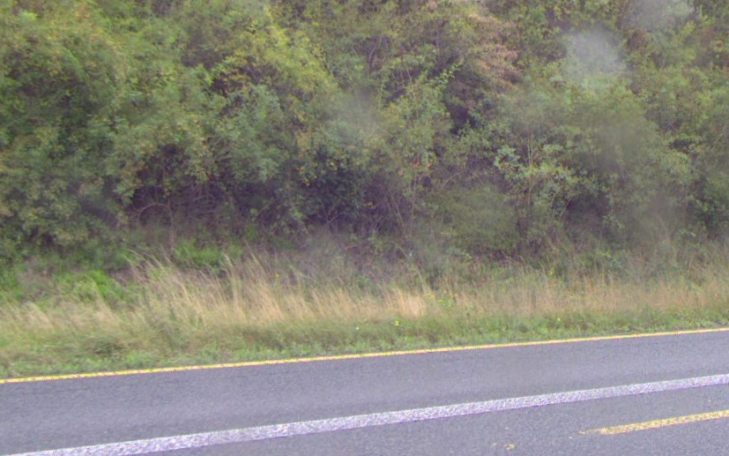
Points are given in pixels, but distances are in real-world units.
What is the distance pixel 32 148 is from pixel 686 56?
17877 mm

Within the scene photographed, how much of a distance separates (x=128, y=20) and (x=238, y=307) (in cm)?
557

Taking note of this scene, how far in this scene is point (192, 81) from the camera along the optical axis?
1271cm

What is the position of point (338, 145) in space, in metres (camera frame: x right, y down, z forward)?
(-0.39, -1.21, 13.29)

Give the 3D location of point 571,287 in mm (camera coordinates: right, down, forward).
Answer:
(3153, 872, 13086)

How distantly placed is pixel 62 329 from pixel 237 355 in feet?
5.93

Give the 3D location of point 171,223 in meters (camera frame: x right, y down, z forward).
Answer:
(-2.86, -0.07, 13.00)

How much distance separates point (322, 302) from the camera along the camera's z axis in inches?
442

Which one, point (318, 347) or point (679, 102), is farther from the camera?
point (679, 102)

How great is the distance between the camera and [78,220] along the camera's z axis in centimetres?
1222

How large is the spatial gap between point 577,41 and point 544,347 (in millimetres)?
14063

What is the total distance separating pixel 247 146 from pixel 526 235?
5.96 metres

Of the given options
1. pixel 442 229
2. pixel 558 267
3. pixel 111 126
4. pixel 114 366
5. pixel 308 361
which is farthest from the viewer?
pixel 558 267

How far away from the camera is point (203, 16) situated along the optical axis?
14.3 metres

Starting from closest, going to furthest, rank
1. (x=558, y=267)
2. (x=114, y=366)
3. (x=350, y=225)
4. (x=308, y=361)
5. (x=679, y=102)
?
(x=114, y=366) < (x=308, y=361) < (x=350, y=225) < (x=558, y=267) < (x=679, y=102)

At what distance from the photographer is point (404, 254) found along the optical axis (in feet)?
47.8

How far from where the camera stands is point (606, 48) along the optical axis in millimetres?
19599

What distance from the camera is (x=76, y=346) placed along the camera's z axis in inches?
345

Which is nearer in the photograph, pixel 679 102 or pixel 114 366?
pixel 114 366

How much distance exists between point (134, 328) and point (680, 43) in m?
16.9

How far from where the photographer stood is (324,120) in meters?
13.2

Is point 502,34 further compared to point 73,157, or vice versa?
point 502,34

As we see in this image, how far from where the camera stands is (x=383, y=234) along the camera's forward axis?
46.9ft
